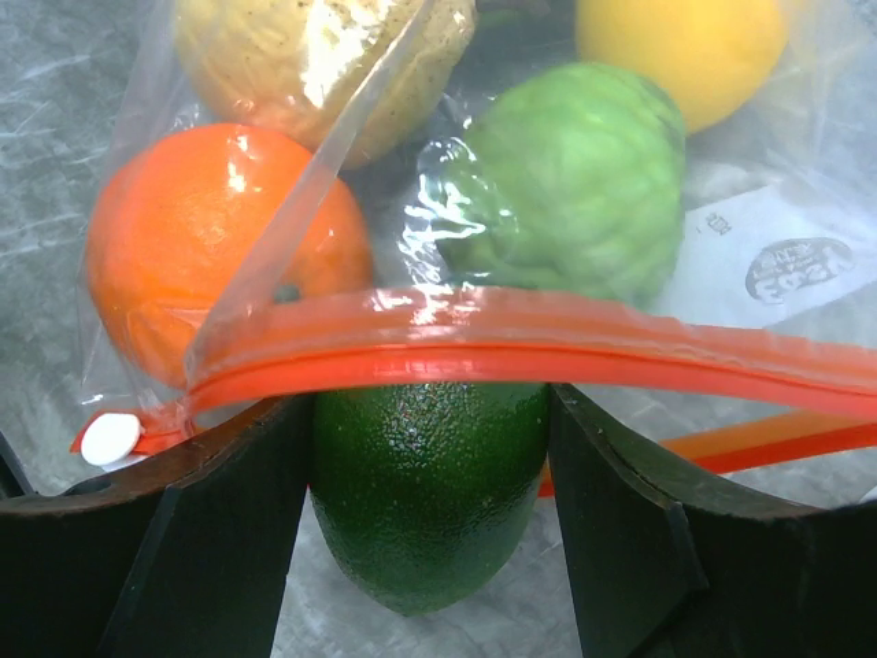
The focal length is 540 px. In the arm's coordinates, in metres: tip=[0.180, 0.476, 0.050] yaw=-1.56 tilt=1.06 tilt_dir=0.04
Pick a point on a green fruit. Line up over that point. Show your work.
Green fruit: at (428, 472)
Where the gripper would land: (429, 393)
Error right in the image ≈ 0.003 m
Error up in the image ≈ -0.019 m
Image right, in the arm's axes = (cos(yaw), sin(yaw)) = (cos(-1.56), sin(-1.56)) = (0.011, -1.000)
Image up, in the arm's axes = (-sin(yaw), cos(yaw)) = (1.000, 0.011)
Move = error right * image right + error up * image up = 0.003 * (0.011, -1.000) + (-0.019) * (1.000, 0.011) = (-0.019, -0.003) m
New position = tip + move = (0.180, 0.476) + (-0.019, -0.003) = (0.161, 0.473) m
Distance to move = sqrt((-0.019)^2 + (-0.003)^2) = 0.019 m
Lined up before moving (within 0.02 m)? 0.019 < 0.02, so yes
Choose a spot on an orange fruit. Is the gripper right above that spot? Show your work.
Orange fruit: at (171, 263)
Where the gripper would land: (429, 393)
Error right in the image ≈ -0.061 m
Error up in the image ≈ 0.030 m
Image right, in the arm's axes = (cos(yaw), sin(yaw)) = (cos(-1.56), sin(-1.56)) = (0.011, -1.000)
Image up, in the arm's axes = (-sin(yaw), cos(yaw)) = (1.000, 0.011)
Move = error right * image right + error up * image up = -0.061 * (0.011, -1.000) + 0.030 * (1.000, 0.011) = (0.029, 0.061) m
New position = tip + move = (0.180, 0.476) + (0.029, 0.061) = (0.209, 0.537) m
Distance to move = sqrt(0.029^2 + 0.061^2) = 0.068 m
Lined up (within 0.02 m)? 0.068 >= 0.02, so no
